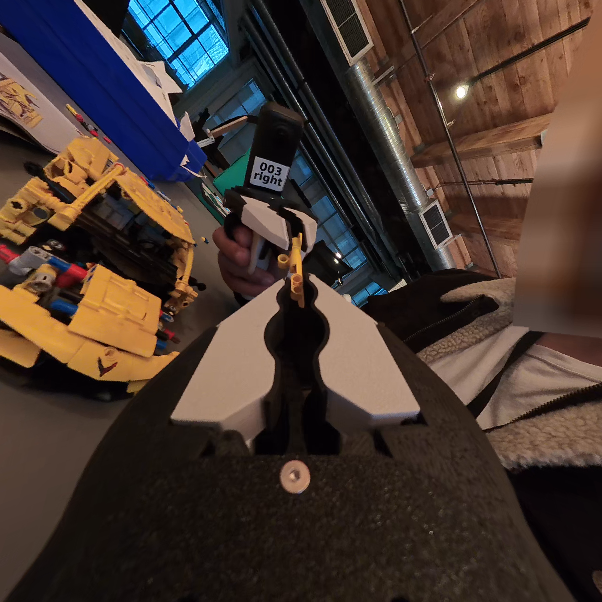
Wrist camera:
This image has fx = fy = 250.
the surface at (467, 146) distance from the surface at (89, 177) - 12.7 feet
the surface at (145, 170) z-depth - 1.5 feet
camera-to-surface at (467, 146) distance - 9.7 feet
the surface at (136, 37) depth from viewpoint - 15.7 feet
depth of the surface at (419, 190) - 12.0 feet
the surface at (89, 177) or the surface at (519, 47) in front - the surface at (89, 177)
